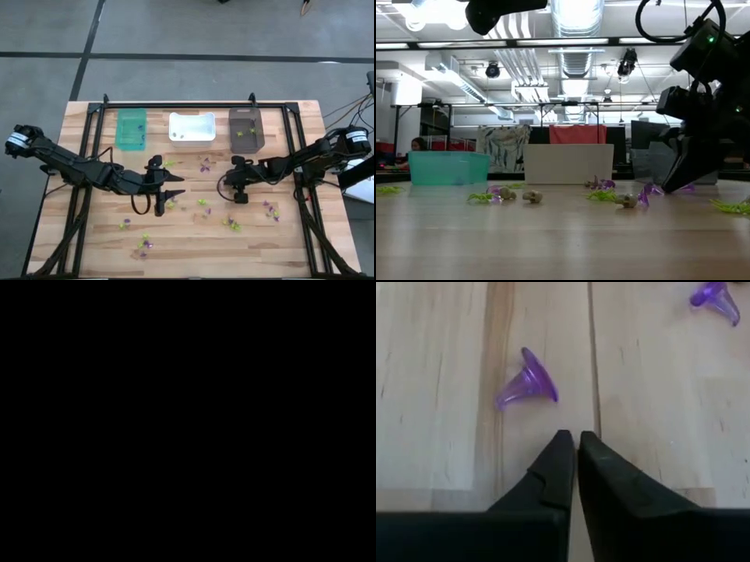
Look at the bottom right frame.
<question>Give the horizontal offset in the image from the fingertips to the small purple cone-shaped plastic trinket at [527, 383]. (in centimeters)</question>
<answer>Best guess: 2.0 cm left.</answer>
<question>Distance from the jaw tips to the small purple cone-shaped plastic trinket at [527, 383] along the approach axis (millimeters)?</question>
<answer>Something like 15 mm.</answer>
